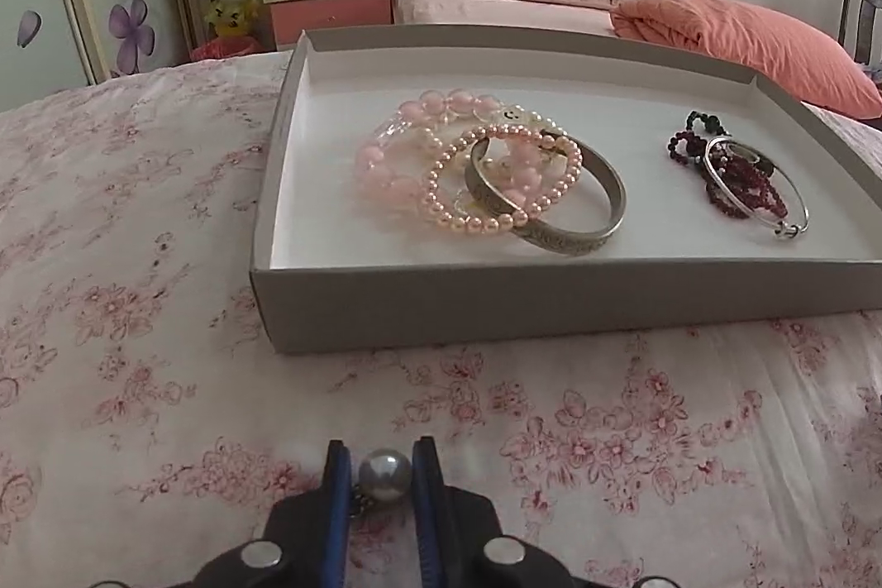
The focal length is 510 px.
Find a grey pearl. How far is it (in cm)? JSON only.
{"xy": [385, 471], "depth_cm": 12.2}
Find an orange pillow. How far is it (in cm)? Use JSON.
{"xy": [762, 38], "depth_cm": 78.4}
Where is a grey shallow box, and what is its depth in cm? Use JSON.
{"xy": [344, 274], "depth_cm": 12.5}
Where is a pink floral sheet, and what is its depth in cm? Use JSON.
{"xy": [36, 393], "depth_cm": 14.4}
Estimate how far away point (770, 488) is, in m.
0.12
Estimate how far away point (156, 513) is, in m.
0.12
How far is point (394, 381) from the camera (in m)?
0.14
